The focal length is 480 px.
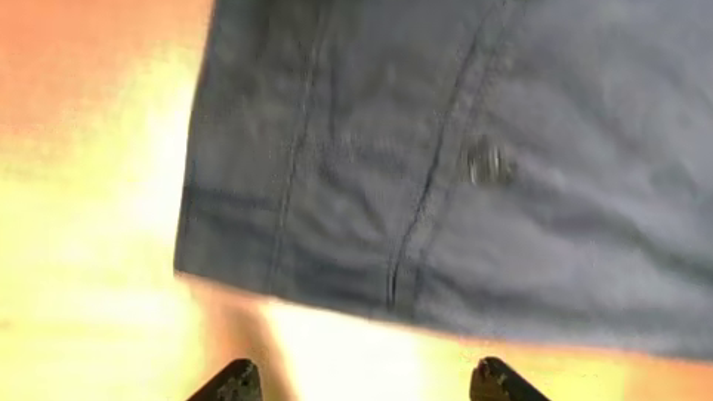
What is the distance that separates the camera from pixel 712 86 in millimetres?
208

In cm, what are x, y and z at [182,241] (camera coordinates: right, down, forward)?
(-7.3, 1.8, 20.4)

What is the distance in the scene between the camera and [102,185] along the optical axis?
18.8 cm

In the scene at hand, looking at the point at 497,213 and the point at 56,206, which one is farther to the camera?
the point at 497,213

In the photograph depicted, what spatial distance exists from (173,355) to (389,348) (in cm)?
10.8

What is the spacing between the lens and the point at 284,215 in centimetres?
20.6

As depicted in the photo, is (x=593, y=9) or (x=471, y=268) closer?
(x=593, y=9)

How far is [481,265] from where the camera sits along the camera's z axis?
23.5 centimetres

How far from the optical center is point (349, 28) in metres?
0.175

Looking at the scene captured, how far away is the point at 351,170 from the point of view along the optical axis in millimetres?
201

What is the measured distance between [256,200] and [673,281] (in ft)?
0.759

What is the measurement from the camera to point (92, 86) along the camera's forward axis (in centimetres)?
17.1

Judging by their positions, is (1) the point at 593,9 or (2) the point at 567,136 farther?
(2) the point at 567,136

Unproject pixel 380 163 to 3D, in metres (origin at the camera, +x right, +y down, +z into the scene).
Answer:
(0.010, -0.015, 0.201)

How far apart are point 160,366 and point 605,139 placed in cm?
23.5

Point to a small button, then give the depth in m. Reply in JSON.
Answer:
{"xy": [490, 164], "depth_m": 0.209}

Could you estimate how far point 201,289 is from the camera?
216 millimetres

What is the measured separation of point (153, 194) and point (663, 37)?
216mm
